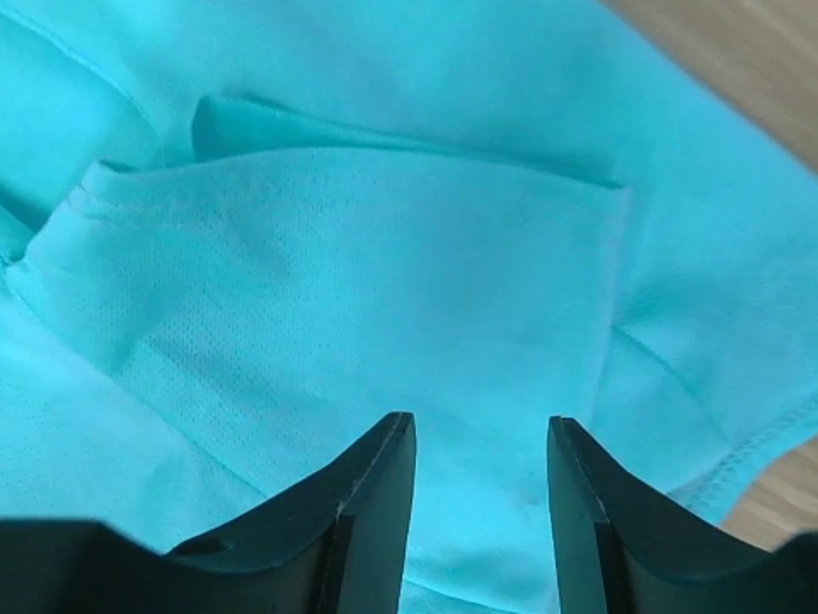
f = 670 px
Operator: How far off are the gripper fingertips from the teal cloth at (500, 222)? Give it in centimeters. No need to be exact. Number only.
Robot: 7
